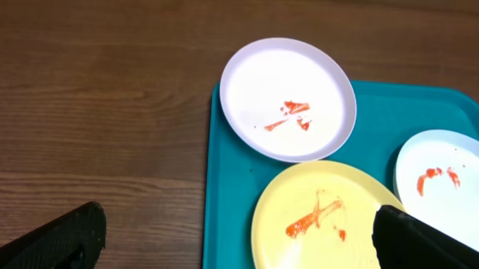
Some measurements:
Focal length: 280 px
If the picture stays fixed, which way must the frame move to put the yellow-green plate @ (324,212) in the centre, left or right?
right
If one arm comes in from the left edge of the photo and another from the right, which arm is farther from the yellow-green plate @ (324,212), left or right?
left
